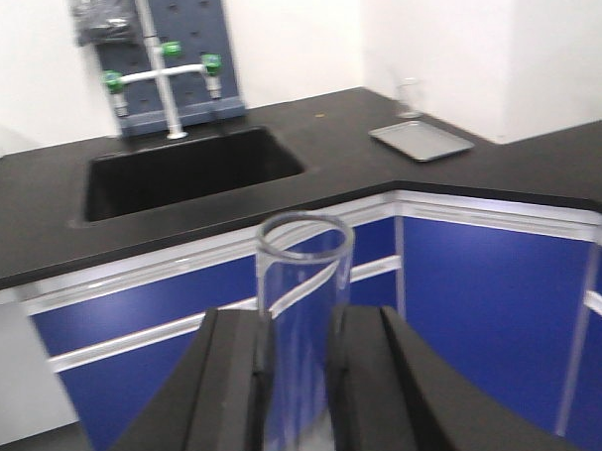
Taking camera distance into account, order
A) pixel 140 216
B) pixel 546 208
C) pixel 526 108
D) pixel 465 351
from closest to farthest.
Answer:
1. pixel 546 208
2. pixel 140 216
3. pixel 526 108
4. pixel 465 351

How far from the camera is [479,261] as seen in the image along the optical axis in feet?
3.492

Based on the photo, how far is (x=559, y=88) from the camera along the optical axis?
1.117m

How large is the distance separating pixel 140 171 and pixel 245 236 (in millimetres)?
550

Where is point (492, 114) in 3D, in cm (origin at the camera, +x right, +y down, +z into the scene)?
(43.7, -25.4, 112.8)

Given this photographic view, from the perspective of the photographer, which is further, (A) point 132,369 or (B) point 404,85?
(B) point 404,85

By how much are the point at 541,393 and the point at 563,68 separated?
0.734 m

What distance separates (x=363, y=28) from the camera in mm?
1607

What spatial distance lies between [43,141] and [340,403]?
1.614 m

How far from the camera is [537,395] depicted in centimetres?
116.6

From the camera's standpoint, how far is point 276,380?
10.2 centimetres

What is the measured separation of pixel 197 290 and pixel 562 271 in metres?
0.729

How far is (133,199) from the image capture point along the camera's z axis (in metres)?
1.415

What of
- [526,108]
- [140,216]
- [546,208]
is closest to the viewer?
[546,208]

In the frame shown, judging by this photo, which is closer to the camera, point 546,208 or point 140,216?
point 546,208

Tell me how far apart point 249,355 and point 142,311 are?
3.156 feet

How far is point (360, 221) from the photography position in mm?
1075

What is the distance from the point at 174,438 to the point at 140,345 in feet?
3.369

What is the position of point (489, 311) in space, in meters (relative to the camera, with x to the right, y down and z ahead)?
(0.420, 0.192, 1.115)

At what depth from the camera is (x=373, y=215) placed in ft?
3.560

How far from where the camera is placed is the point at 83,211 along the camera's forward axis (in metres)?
1.063

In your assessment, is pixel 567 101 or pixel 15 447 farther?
pixel 15 447

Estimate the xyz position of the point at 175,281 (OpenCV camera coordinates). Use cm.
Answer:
(-25.2, 11.1, 99.0)
